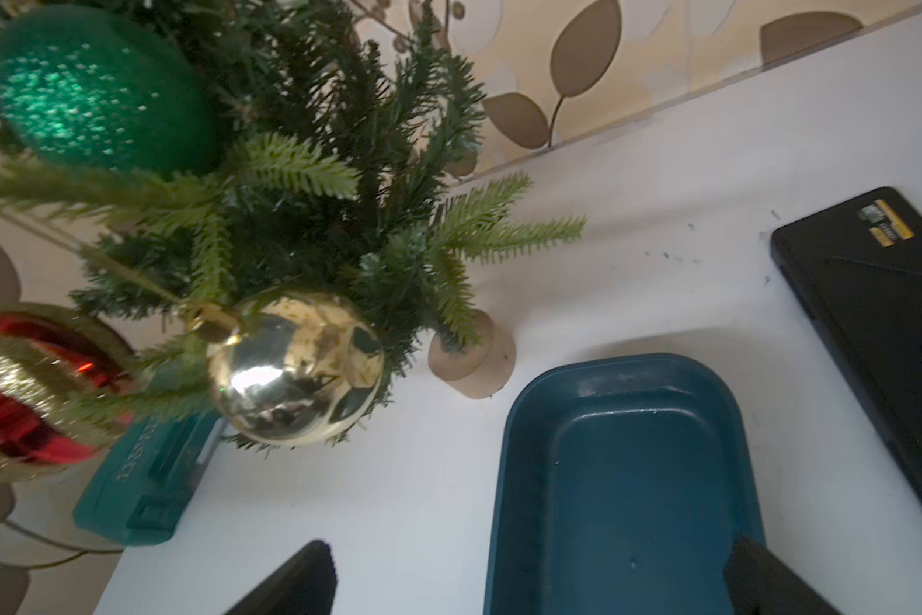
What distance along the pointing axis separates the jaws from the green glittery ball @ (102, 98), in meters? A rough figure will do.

0.09 meters

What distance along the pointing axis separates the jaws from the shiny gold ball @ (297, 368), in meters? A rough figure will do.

0.06 meters

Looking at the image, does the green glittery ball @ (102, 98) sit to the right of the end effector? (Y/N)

N

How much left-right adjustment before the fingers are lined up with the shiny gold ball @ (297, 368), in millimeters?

81 millimeters to the left

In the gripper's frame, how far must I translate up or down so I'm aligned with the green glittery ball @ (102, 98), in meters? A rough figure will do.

0.10 meters up

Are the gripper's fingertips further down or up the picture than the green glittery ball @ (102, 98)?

down

